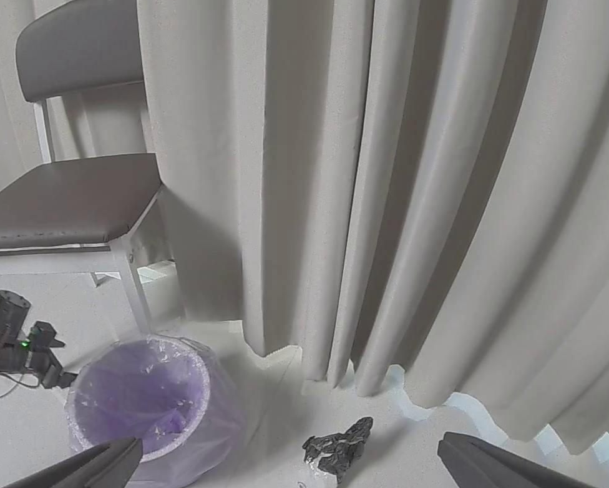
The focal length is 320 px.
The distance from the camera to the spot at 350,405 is 0.69 m.
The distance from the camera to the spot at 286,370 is 0.76 m.
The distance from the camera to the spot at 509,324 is 0.53 m.
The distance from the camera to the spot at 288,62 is 0.43 m.
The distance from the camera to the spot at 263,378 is 0.73 m.
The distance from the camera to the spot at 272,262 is 0.61 m.
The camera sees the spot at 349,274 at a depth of 0.52 m.
